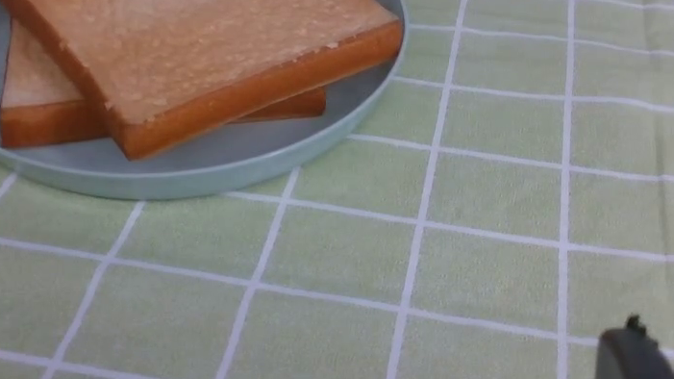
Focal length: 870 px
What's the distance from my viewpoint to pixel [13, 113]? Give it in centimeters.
Around 30.5 cm.
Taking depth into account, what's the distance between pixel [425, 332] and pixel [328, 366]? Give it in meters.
Around 0.032 m.
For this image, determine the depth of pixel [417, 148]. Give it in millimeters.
Around 324 mm.
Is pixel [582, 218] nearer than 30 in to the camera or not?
Yes.
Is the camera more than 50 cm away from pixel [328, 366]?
No.
